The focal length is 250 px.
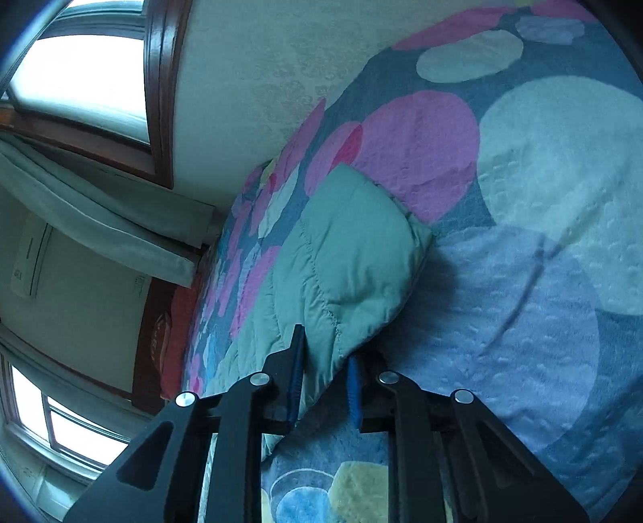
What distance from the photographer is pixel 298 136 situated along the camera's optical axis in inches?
14.01

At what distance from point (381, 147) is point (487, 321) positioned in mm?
131

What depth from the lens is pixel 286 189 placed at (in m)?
0.304

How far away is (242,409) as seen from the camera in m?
0.061

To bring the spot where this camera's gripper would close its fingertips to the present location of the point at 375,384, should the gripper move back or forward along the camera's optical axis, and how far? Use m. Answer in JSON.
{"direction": "back", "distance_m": 0.055}

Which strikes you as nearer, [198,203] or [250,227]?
[250,227]

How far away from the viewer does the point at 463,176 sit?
9.6cm

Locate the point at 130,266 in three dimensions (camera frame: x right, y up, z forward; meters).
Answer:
(-0.746, 0.013, 0.726)

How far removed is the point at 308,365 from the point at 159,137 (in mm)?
645

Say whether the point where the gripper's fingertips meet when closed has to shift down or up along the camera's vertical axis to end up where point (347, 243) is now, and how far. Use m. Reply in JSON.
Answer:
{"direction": "up", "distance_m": 0.050}

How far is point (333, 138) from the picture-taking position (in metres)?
0.225

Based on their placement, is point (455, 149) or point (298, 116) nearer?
point (455, 149)

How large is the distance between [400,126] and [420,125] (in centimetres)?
1.9

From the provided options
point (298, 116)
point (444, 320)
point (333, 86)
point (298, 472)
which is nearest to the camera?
point (444, 320)

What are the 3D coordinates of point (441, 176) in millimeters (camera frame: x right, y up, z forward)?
(58, 47, 107)

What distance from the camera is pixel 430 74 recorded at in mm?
125

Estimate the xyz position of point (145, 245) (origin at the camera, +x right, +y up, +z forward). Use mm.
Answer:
(-643, 88, 706)

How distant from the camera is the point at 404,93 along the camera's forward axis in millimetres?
145

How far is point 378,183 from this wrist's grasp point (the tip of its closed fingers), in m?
0.097

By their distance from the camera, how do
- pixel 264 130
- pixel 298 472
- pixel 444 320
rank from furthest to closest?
1. pixel 264 130
2. pixel 298 472
3. pixel 444 320

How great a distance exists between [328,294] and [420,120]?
0.122 m

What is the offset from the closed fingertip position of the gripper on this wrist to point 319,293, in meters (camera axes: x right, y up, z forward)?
(-0.004, 0.025, -0.005)

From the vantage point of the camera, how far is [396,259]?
0.310 feet

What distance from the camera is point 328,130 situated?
243 millimetres

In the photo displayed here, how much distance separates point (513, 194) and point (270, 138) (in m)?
0.467

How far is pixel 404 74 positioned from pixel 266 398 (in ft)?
0.773

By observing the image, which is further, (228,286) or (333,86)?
(228,286)
